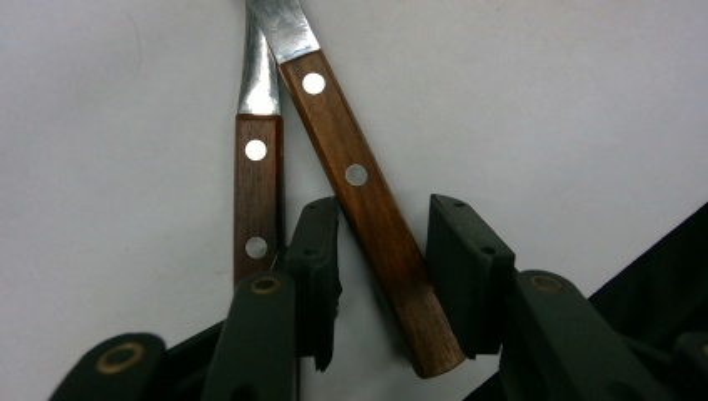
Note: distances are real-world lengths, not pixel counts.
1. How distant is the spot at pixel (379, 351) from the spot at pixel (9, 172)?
4.8 inches
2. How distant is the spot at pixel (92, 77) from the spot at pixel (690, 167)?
7.4 inches
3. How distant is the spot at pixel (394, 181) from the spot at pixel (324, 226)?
1.4 inches
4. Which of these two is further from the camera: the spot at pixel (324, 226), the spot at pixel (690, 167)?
the spot at pixel (690, 167)
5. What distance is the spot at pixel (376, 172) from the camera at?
3.8 inches
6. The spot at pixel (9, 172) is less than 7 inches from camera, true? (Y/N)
Y
